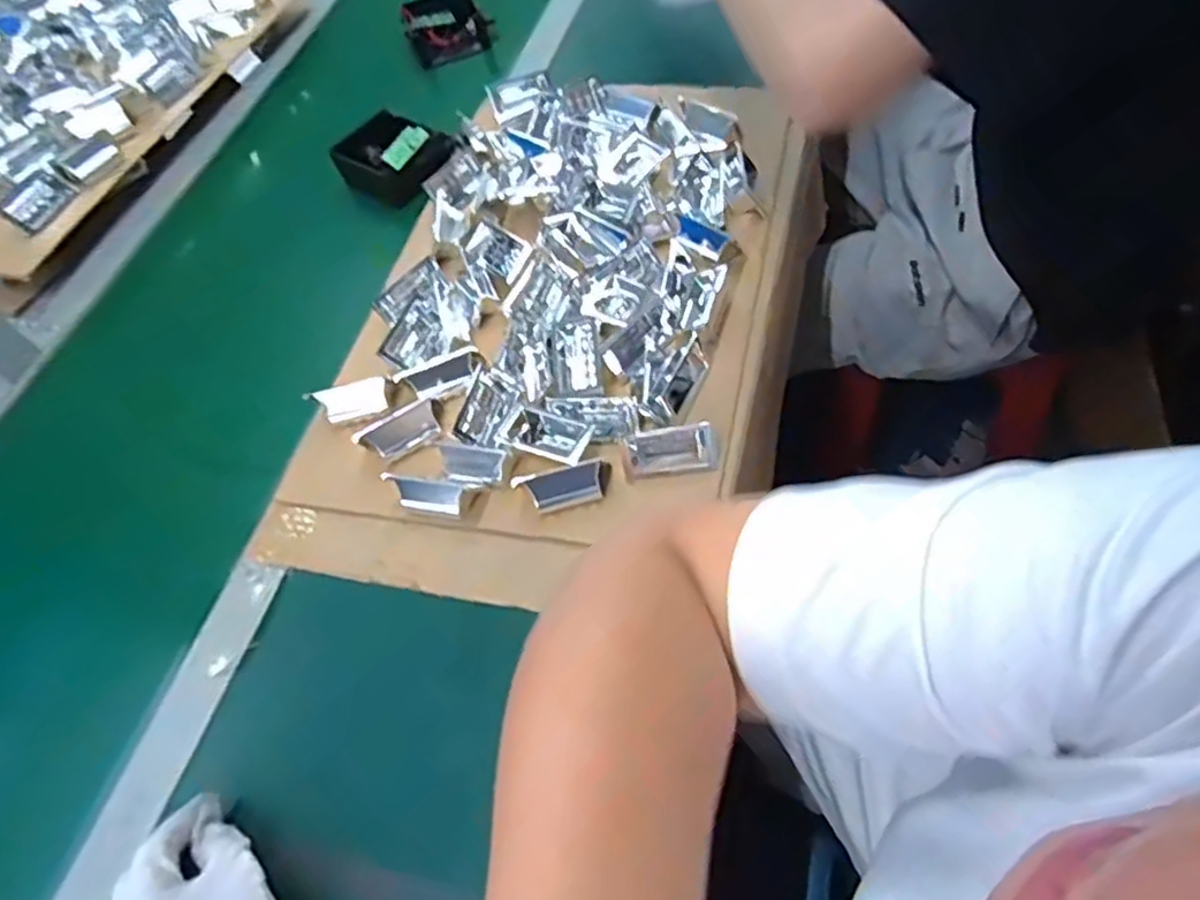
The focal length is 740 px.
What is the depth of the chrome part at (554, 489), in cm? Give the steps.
Edge pixels: (511, 487), (610, 464)
Physical size ≈ 6.9 cm
Size in pixels = √((610 - 511)² + (487 - 464)²) = 102 px
Distance from the camera = focal length · physical size / size in pixels = 740 · 6.9 / 102 = 50.1 cm
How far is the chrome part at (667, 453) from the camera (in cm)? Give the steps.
Edge pixels: (626, 459), (718, 444)
Physical size ≈ 6.6 cm
Size in pixels = √((718 - 626)² + (459 - 444)²) = 93 px
Distance from the camera = focal length · physical size / size in pixels = 740 · 6.6 / 93 = 52.5 cm
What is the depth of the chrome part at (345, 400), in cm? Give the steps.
Edge pixels: (310, 399), (388, 379)
Physical size ≈ 6.2 cm
Size in pixels = √((388 - 310)² + (399 - 379)²) = 81 px
Distance from the camera = focal length · physical size / size in pixels = 740 · 6.2 / 81 = 56.6 cm
